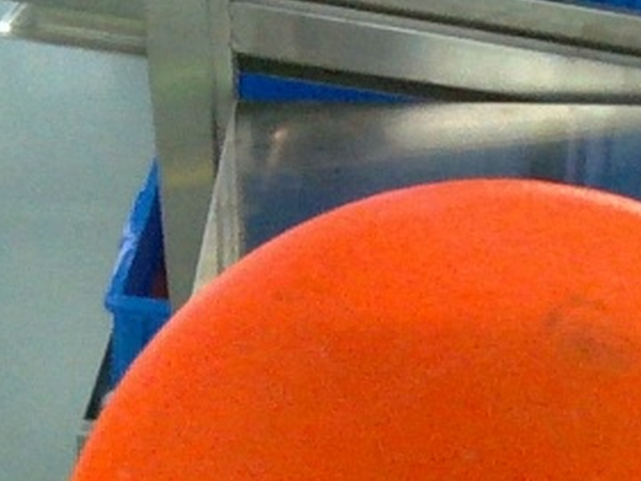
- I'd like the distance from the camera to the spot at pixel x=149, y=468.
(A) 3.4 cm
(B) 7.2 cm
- (B)
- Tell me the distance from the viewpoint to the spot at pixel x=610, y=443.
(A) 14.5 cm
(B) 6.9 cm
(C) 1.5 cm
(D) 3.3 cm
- (B)
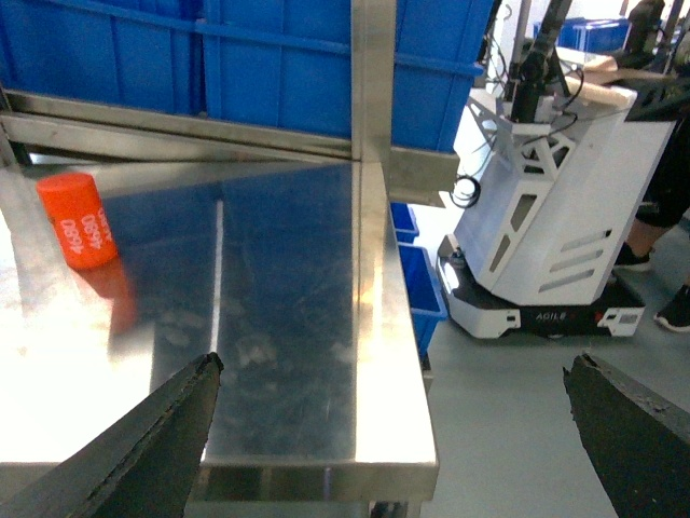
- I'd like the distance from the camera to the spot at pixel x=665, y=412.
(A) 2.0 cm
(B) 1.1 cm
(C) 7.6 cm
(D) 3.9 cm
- (C)
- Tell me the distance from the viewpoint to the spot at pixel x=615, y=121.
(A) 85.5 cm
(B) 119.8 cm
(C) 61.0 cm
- (B)
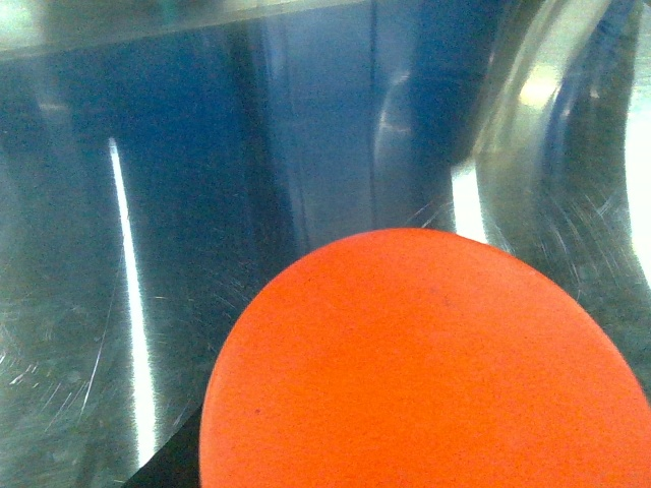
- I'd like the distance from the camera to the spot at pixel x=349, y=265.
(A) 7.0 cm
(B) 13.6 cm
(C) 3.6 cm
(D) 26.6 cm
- (A)
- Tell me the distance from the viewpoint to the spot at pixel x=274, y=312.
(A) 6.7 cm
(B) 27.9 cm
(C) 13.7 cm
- (A)
